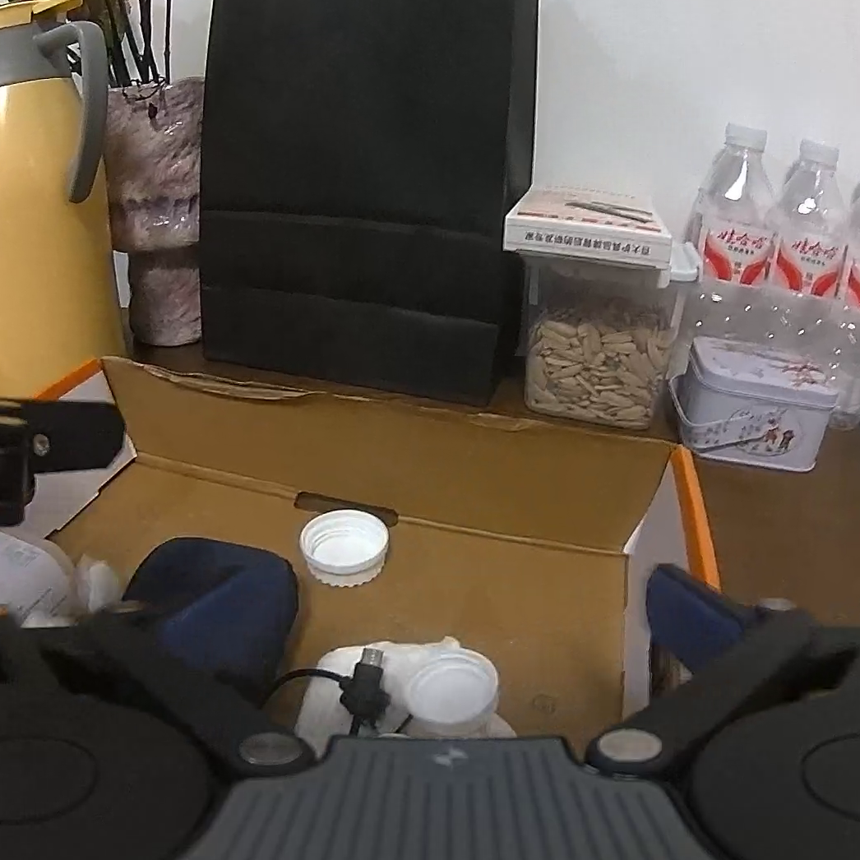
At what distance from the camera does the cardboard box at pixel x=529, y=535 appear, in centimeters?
30.5 cm.
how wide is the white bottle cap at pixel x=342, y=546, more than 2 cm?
Yes.
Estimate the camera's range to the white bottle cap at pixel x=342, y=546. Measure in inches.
11.0 in.
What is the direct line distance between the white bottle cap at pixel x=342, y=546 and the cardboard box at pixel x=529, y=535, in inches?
3.7 in.
